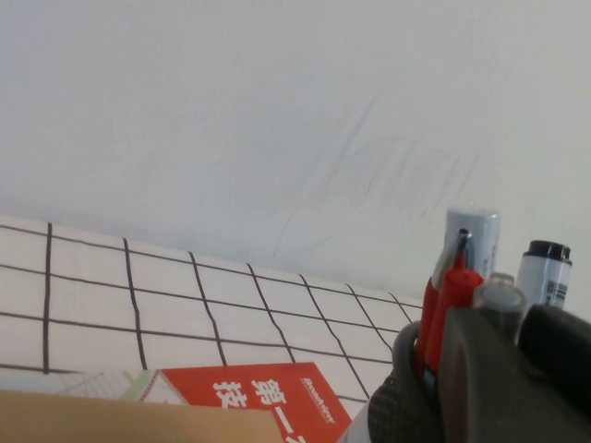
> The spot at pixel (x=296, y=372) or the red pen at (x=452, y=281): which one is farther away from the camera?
Farther: the spot at pixel (x=296, y=372)
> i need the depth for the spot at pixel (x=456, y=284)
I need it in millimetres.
I'd estimate 130 millimetres.
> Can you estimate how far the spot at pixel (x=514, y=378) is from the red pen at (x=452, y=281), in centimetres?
Straight line: 4.7 centimetres.
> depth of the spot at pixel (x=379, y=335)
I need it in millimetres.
The camera is 414 millimetres from the spot at pixel (x=379, y=335).
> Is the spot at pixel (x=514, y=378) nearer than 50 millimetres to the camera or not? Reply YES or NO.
NO
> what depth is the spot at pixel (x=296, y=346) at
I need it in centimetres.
The depth is 35.4 centimetres.
